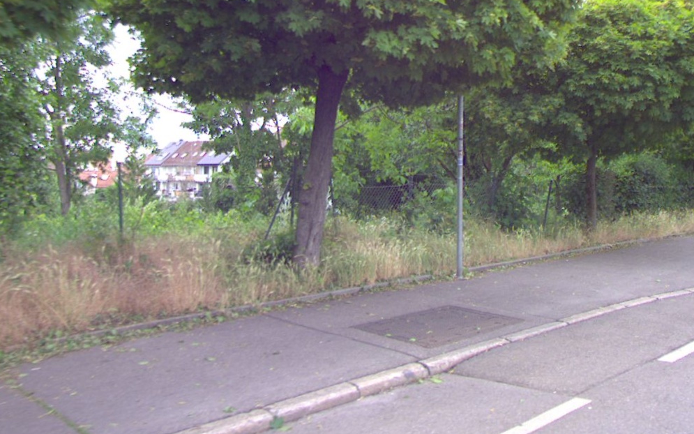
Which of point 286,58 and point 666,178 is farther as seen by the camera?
point 666,178

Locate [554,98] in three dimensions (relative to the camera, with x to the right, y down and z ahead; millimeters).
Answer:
(3406, -1892, 11694)

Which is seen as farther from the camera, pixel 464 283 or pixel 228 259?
pixel 464 283

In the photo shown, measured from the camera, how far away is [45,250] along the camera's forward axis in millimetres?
6684

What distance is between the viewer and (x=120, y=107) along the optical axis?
21239 millimetres

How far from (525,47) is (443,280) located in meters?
3.31

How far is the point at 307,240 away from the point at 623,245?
7.85m

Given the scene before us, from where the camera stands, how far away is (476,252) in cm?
1119

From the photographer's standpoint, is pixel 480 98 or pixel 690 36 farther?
pixel 480 98

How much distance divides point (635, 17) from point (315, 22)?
7295mm

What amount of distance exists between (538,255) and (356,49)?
6140mm

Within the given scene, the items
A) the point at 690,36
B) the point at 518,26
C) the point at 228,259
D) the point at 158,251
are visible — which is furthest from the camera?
the point at 690,36

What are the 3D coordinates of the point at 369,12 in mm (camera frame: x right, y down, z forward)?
(203, -1834, 6400)

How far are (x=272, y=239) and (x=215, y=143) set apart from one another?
17120mm

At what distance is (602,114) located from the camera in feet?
39.9

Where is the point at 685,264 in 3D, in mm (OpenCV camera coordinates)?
(5305, 701, 11527)

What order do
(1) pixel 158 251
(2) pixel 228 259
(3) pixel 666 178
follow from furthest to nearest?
(3) pixel 666 178
(2) pixel 228 259
(1) pixel 158 251

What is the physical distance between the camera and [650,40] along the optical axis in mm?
11428

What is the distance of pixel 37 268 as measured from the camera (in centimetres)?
661

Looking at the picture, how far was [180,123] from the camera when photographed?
26.9 metres

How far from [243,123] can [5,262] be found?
53.9 feet

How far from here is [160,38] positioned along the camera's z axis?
7.04 m

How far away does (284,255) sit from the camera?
919 centimetres
